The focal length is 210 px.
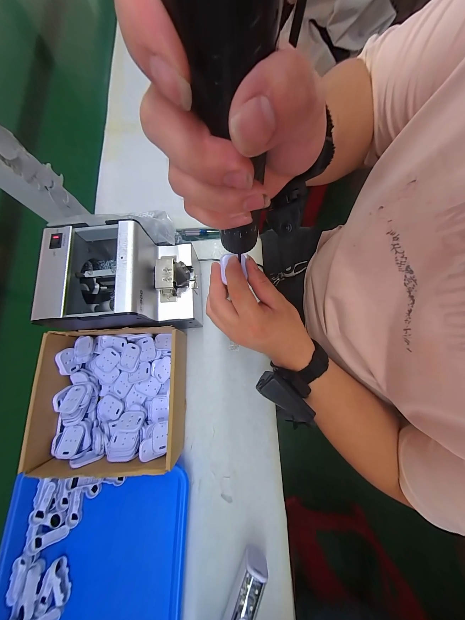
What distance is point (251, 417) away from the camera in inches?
12.84

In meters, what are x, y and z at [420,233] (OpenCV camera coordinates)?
(0.173, -0.070, 0.188)

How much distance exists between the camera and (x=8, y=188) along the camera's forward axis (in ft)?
0.842

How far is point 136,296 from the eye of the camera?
0.284 m

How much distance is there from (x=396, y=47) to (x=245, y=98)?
270mm

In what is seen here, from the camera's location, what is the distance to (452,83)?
6.04 inches

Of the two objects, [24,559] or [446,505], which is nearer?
[446,505]

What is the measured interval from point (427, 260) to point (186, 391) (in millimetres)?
351

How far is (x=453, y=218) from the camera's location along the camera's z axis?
0.164 meters

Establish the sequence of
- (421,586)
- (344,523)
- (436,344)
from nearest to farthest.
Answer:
(436,344) → (344,523) → (421,586)

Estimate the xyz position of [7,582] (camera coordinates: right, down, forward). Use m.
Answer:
(-0.301, 0.364, 0.274)

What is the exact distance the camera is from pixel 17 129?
0.896m

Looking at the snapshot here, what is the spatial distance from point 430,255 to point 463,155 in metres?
0.075

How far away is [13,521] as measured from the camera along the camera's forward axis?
0.292 m

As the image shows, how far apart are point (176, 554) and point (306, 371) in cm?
33.5

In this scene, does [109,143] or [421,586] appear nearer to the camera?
[109,143]

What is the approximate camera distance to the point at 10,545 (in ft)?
0.929

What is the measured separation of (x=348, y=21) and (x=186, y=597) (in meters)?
1.121

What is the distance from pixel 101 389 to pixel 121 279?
215mm

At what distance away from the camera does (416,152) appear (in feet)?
0.576

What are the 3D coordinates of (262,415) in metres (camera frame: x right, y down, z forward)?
(0.048, 0.167, 0.324)

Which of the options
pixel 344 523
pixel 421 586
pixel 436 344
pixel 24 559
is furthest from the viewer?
pixel 421 586
